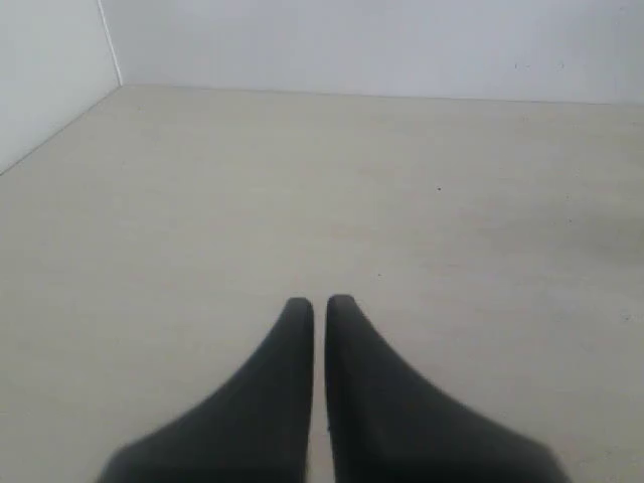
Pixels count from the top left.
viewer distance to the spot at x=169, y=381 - 30.6cm
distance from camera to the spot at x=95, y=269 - 39.4cm
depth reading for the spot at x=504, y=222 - 43.8cm
